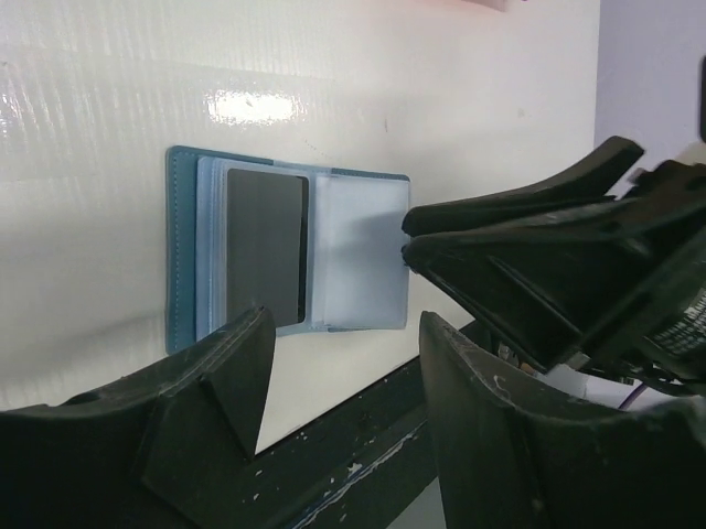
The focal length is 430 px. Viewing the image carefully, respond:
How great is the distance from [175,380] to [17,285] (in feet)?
0.41

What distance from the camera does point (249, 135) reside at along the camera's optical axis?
22.9 cm

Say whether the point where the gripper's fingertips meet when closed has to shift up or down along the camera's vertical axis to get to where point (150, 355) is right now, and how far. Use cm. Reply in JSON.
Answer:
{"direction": "down", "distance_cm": 2.5}

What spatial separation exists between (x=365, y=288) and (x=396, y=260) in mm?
28

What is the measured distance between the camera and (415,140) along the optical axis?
334 mm

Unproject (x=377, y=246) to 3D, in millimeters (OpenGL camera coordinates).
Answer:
(13, 15, -284)

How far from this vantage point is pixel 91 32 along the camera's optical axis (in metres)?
0.17

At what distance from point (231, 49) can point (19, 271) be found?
0.460ft

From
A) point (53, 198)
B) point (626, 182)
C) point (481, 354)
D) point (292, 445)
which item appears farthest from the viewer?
point (292, 445)

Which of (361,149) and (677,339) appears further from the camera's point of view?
(361,149)

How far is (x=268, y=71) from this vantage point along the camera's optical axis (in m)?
0.23

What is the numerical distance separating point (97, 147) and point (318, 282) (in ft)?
0.44

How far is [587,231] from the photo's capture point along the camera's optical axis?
0.561ft

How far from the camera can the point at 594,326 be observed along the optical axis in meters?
0.18

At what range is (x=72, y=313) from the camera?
17.8 cm

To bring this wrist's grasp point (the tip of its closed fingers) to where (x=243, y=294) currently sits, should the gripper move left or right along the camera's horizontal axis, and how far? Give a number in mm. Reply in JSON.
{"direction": "left", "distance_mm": 56}

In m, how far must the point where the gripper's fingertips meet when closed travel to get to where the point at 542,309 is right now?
0.09

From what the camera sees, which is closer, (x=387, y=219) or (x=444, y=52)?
(x=387, y=219)

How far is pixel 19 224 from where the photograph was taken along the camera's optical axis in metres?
0.16

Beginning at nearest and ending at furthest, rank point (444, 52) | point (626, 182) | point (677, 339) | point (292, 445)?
point (677, 339) → point (626, 182) → point (292, 445) → point (444, 52)

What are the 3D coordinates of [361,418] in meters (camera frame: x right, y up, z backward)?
(0.003, -0.113, -0.326)

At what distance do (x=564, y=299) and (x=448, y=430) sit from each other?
115 millimetres

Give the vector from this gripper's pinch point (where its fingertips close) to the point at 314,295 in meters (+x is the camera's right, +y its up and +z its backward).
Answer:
(-0.021, 0.000, -0.114)

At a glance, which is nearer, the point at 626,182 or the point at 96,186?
the point at 96,186

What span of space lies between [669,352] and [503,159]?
294mm

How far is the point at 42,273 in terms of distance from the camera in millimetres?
169

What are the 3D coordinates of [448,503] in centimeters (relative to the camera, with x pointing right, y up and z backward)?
(2.1, -5.3, -9.7)
